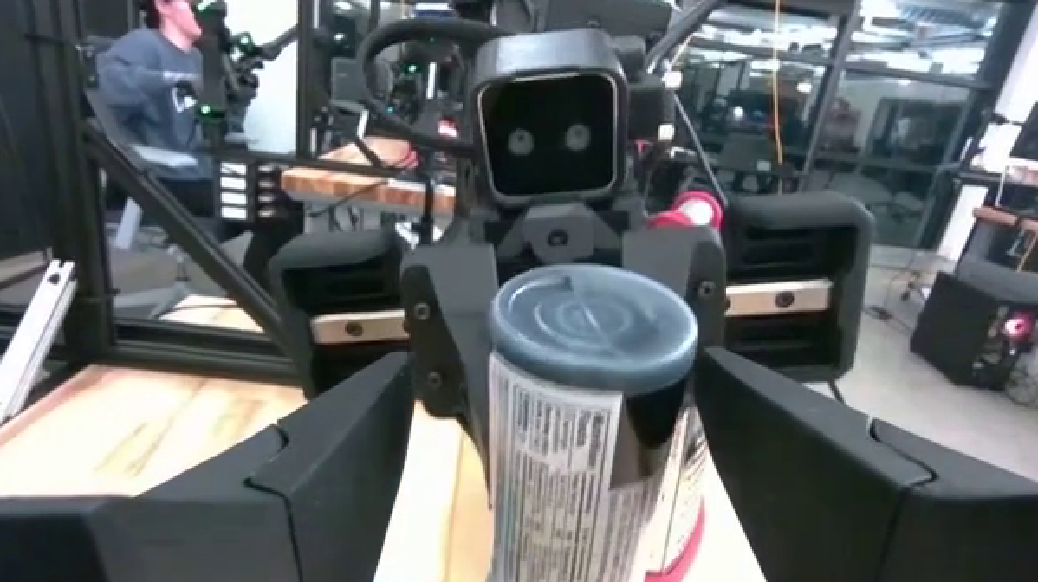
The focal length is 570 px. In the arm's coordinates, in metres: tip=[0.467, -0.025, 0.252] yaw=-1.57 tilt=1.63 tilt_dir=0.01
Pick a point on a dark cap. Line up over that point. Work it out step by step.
Dark cap: pixel (591, 331)
Going straight down, the gripper lands at: (571, 381)
Gap right in the picture ≈ -0.001 m
Gap up in the picture ≈ -0.020 m, ignoring height (the point only appears above the landing spot because of the viewpoint)
Picture right, in the arm's axes = (cos(yaw), sin(yaw)) = (cos(-1.57), sin(-1.57)) = (0.001, -1.000)
Picture up, in the arm's axes = (-sin(yaw), cos(yaw)) = (1.000, 0.001)
Move = gap right × picture right + gap up × picture up = -0.001 × (0.001, -1.000) + (-0.020) × (1.000, 0.001) = (-0.020, 0.001) m
Goal = tip + move = (0.467, -0.025) + (-0.020, 0.001) = (0.447, -0.024) m
Distance to move = √((-0.020)² + 0.001²) = 0.02002 m
Lined up before the move (within 0.02 m)? 0.02002 ≥ 0.02, so no
